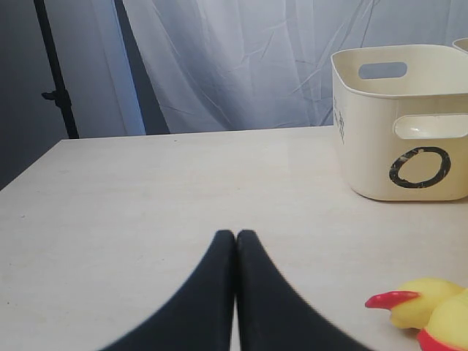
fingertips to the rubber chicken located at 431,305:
14 cm to the right / 12 cm down / 11 cm forward
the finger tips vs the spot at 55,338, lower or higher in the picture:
higher
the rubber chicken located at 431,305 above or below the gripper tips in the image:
below
